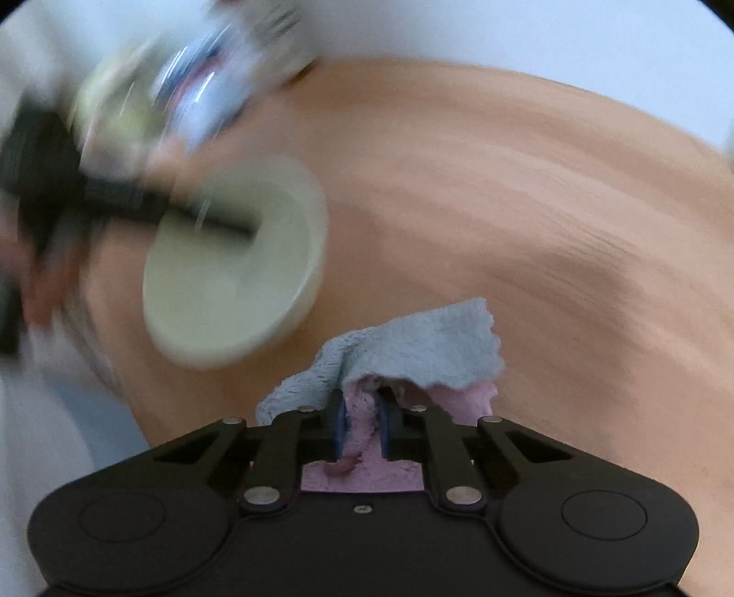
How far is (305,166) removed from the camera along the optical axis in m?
0.36

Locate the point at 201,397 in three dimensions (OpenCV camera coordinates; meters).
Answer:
(-0.157, 0.073, 0.280)

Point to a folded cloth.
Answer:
[413, 348]

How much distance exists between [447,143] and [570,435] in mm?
242

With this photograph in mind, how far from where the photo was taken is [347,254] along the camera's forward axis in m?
0.27

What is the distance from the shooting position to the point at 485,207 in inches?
8.62

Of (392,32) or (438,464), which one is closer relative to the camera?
(438,464)

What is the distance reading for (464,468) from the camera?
6.4 centimetres

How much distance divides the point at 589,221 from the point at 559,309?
0.210 ft

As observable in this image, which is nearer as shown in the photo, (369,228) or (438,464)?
(438,464)

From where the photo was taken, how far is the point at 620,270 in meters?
0.16

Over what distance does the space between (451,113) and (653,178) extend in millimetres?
193

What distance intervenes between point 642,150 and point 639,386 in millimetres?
171

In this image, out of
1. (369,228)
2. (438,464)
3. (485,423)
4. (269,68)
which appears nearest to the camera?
(438,464)

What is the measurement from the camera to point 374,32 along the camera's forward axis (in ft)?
1.04

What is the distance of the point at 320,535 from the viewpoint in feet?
0.15

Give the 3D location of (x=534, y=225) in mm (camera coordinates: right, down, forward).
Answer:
(102, -58, 196)

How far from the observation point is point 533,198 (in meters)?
0.20
